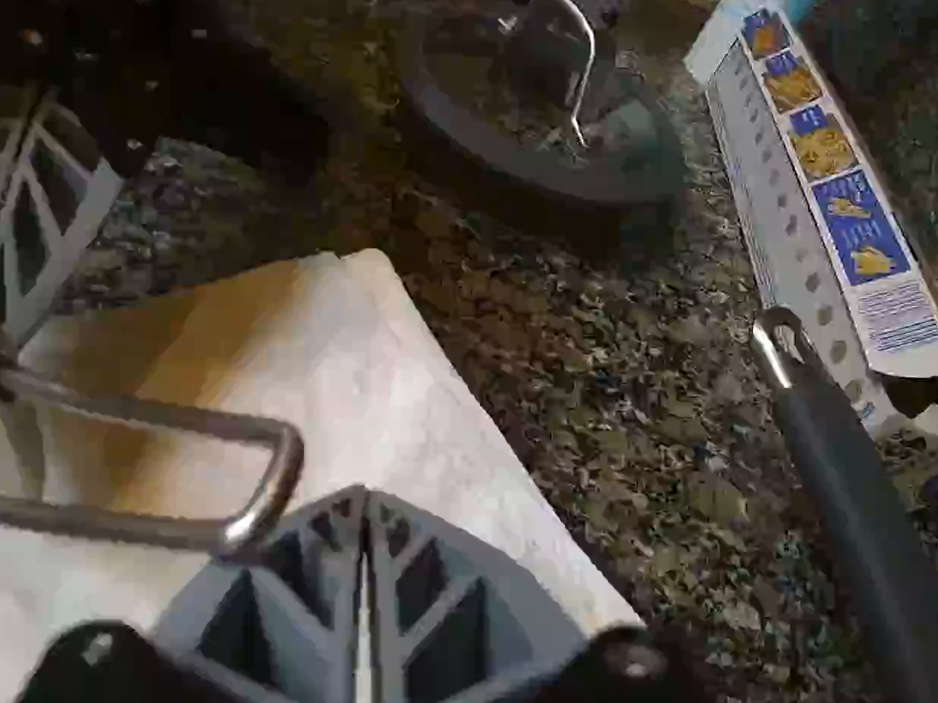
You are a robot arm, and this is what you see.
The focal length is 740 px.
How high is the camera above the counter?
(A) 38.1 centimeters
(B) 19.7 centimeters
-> B
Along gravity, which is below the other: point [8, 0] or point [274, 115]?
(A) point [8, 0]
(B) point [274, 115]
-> B
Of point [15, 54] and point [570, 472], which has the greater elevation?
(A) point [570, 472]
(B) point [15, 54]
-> B
